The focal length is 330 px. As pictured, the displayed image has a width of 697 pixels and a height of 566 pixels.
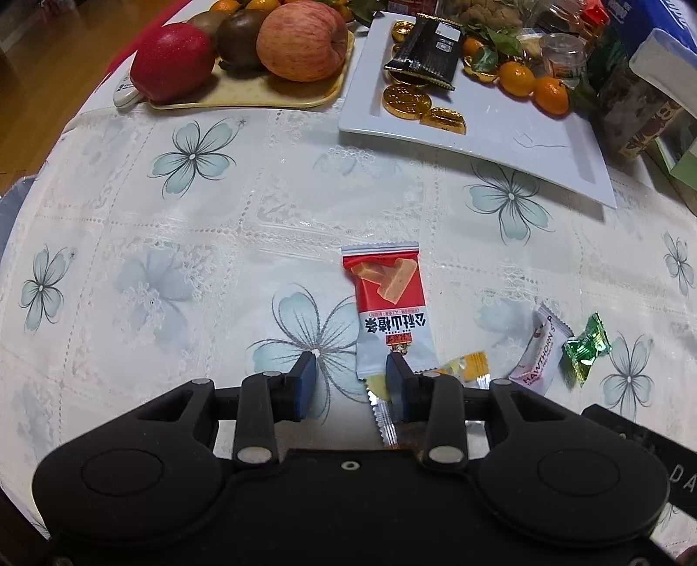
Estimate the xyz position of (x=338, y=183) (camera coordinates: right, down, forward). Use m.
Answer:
(-0.009, -0.071, 0.221)

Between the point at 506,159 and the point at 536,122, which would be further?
the point at 536,122

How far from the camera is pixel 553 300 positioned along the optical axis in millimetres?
203

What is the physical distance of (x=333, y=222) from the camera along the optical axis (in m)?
0.21

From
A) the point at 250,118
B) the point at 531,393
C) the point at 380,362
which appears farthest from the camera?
the point at 250,118

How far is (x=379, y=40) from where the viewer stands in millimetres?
258

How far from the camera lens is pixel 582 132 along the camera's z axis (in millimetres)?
240

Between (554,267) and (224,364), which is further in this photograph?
(554,267)

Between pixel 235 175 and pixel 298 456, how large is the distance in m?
0.21

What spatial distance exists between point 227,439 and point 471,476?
0.506 ft

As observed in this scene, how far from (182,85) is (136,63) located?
0.178 ft

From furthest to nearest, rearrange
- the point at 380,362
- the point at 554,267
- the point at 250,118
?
the point at 250,118, the point at 554,267, the point at 380,362

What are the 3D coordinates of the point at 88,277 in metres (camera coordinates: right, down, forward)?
(-0.205, -0.005, 0.191)

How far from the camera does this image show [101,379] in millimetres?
170

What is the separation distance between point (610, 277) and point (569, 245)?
2.08 inches

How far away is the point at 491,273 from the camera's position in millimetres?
206

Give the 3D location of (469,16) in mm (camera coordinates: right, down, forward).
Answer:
(143, -326, 276)

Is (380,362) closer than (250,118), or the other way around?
(380,362)

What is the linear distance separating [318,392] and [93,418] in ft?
0.55

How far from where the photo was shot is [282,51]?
200 millimetres

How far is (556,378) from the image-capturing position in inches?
7.33

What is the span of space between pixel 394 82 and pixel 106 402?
1.122ft

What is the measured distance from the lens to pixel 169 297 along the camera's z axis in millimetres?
191
